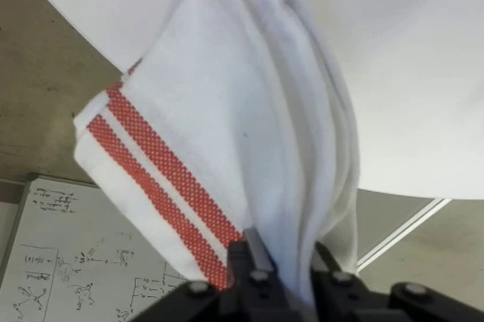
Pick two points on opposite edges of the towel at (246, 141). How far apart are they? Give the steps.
Physical size ~ 11.3 cm
Edge pixels: (147, 52), (356, 240)
Size in the image = sqrt((356 - 147)**2 + (240 - 52)**2) = 281 px
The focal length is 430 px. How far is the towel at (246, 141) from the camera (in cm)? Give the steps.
Depth = focal length * physical size / size in the image = 430 * 11.3 / 281 = 17.3 cm
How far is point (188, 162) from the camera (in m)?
0.176
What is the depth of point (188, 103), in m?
0.172
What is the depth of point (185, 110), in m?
0.173
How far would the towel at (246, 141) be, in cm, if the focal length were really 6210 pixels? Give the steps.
Depth = focal length * physical size / size in the image = 6210 * 11.3 / 281 = 249.7 cm
